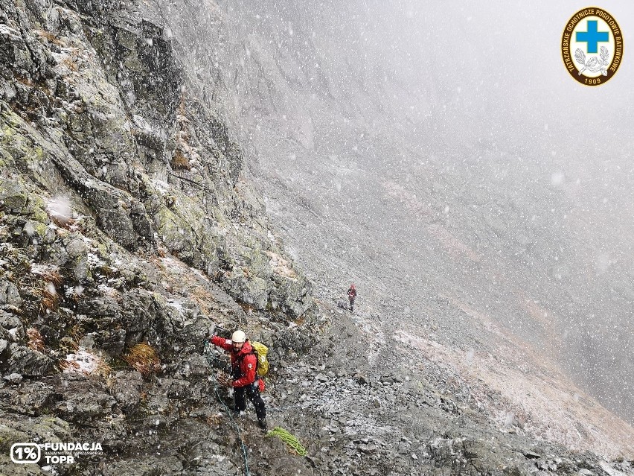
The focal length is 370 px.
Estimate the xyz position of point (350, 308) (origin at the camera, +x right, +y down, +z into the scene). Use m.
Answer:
(1.94, 4.00, 21.16)

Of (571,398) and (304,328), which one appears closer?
(304,328)

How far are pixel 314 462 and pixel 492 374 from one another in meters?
18.9

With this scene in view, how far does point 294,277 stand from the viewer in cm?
1505

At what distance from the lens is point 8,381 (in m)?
5.19

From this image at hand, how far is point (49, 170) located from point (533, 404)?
2476cm

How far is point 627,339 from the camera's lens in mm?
38438

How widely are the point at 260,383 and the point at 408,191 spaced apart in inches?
1726

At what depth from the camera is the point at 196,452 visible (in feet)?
20.2

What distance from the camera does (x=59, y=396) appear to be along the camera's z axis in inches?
216

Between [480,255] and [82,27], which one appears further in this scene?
[480,255]

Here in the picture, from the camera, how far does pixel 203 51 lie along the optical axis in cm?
3700

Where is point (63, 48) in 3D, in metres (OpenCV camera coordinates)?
(-7.02, -5.26, 10.26)

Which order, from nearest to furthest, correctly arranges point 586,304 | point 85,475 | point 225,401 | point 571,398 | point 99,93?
1. point 85,475
2. point 225,401
3. point 99,93
4. point 571,398
5. point 586,304

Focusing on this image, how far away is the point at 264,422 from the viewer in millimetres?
7734

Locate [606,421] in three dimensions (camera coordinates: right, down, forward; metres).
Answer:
(19.07, 12.13, 24.42)

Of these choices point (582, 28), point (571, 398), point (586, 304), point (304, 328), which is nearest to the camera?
point (304, 328)

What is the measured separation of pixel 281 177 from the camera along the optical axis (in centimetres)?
4038

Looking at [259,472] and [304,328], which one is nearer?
[259,472]

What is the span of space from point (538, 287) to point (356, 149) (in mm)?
29725

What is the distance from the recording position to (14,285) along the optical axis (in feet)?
19.1

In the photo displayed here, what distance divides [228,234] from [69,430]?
31.2 ft

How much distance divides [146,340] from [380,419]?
667 centimetres
